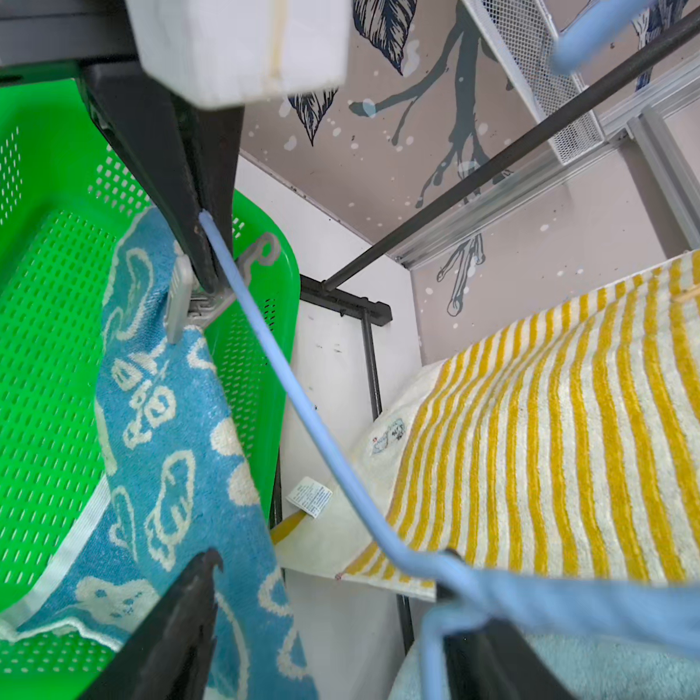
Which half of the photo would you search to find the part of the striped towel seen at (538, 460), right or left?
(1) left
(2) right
2

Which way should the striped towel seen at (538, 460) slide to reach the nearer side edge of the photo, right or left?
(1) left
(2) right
2

